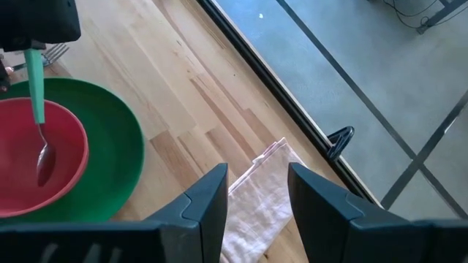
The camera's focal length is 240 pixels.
<question>What distance is the green handle at (34, 83) from the robot's fingertips? No need to be exact. Reply in plain English.</question>
<answer>Distance from the claw tips to the green handle at (34, 83) is estimated at 340 mm.</answer>
